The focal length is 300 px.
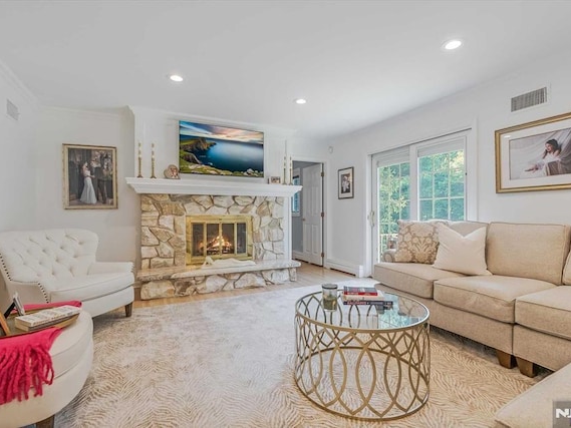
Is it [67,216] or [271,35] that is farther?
[67,216]

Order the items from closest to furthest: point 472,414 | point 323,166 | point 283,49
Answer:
point 472,414, point 283,49, point 323,166

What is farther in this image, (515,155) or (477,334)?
(515,155)

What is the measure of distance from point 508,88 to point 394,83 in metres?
1.07

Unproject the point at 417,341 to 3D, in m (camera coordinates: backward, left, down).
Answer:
(-1.63, -0.74, 0.71)

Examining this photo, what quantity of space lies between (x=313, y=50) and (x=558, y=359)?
266 cm

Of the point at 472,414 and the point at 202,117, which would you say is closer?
the point at 472,414

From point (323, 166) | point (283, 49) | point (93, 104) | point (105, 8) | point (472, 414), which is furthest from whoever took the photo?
point (323, 166)

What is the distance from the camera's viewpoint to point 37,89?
3.30 meters

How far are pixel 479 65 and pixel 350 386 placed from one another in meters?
2.87

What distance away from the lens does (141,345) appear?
93.8 inches

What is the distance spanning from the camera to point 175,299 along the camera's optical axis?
369cm

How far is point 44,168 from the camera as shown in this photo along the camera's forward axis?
3835 mm

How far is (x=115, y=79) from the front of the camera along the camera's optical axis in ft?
9.96

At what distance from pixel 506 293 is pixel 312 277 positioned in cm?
311

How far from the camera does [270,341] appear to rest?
2.43 metres

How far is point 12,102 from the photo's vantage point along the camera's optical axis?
9.91ft

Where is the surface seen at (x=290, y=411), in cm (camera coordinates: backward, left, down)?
(-156, -3, 103)

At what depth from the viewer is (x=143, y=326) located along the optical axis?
279 centimetres

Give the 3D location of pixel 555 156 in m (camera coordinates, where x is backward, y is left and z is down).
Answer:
(-2.49, -2.32, -0.49)

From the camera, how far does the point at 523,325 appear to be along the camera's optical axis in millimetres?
1819

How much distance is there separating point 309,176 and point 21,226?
4482mm

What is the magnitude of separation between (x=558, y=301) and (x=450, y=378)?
786 millimetres
